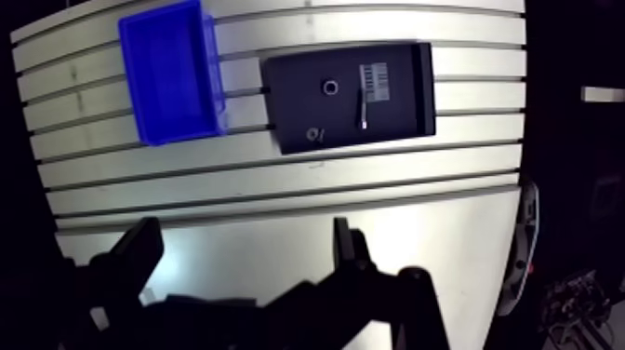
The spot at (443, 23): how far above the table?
0mm
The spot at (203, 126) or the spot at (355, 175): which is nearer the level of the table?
The spot at (355, 175)
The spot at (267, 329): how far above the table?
399mm
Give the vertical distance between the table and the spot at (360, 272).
370mm
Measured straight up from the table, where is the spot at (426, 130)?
26mm
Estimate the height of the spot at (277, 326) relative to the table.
398mm
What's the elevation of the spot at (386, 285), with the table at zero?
369mm
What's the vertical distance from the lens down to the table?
469mm
